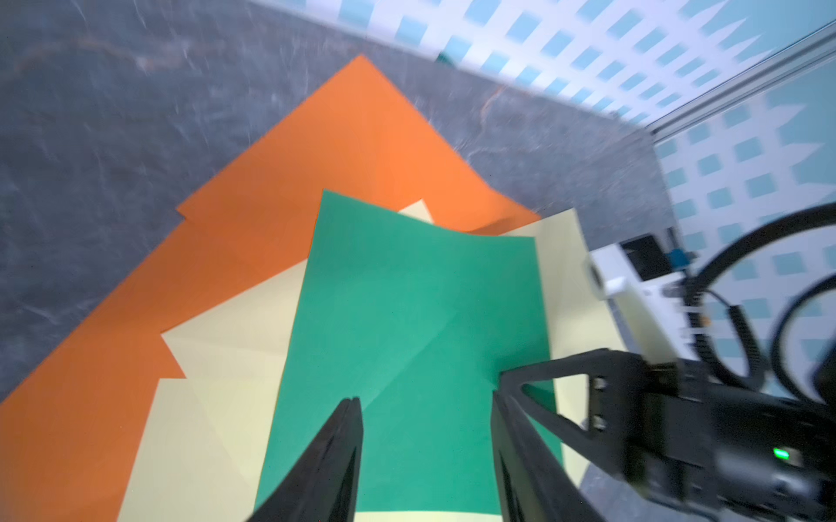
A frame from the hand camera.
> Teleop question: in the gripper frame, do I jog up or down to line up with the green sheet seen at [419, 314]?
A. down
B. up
A
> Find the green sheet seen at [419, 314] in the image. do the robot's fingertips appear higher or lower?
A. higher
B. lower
B
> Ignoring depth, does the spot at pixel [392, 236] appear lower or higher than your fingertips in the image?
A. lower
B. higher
B
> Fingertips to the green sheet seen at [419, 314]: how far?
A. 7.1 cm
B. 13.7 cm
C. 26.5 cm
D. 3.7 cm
B
